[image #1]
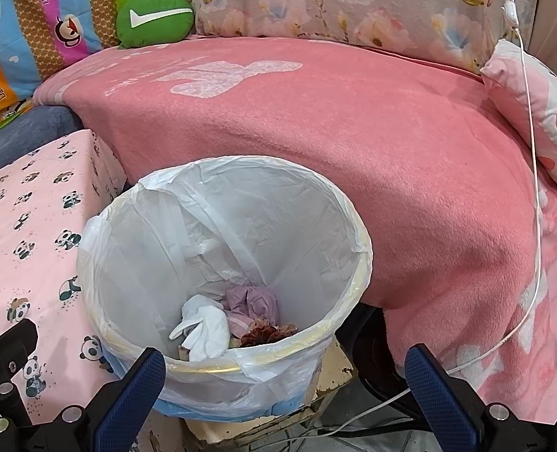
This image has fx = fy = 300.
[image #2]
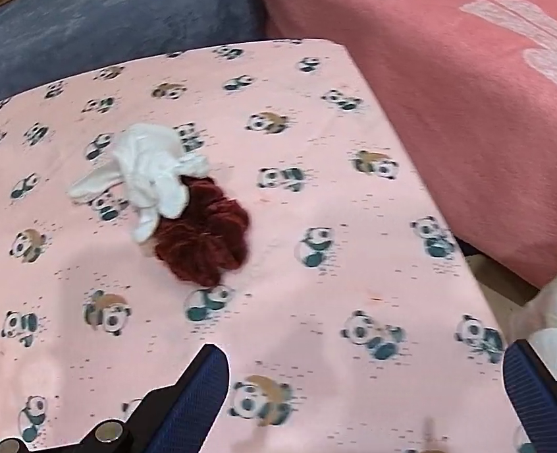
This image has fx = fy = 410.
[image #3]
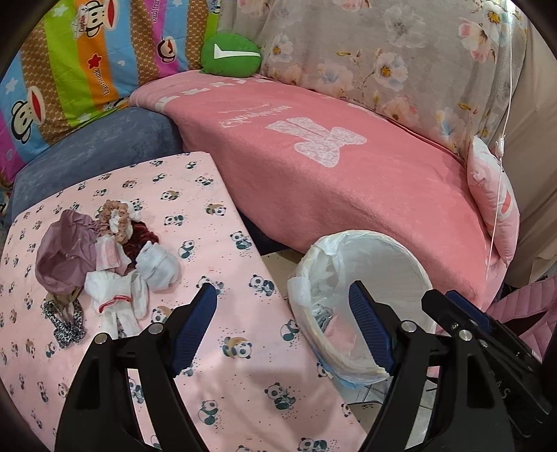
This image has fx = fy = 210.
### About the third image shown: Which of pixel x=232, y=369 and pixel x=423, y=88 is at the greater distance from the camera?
pixel x=423, y=88

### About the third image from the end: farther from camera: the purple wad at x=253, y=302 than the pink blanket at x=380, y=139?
yes

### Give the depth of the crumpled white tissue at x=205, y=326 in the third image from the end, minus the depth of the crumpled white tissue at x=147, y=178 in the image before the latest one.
8.8 centimetres

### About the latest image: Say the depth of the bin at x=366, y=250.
roughly 38.2 centimetres

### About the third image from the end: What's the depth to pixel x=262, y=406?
roughly 18.9 centimetres

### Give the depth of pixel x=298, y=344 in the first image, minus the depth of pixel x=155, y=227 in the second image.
-8.5 centimetres

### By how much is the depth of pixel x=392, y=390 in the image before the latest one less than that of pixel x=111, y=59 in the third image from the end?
62.3 centimetres

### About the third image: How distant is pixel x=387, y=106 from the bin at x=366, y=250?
roughly 76.0 centimetres

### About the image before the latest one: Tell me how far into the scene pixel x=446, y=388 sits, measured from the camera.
roughly 20.5 centimetres

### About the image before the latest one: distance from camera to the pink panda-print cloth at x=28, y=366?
roughly 22.1 centimetres

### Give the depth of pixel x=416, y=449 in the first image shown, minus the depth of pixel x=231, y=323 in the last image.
40.3 centimetres

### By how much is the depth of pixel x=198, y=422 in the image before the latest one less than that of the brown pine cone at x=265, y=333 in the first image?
25.2 centimetres

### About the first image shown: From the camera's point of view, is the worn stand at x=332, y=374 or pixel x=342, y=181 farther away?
the worn stand at x=332, y=374

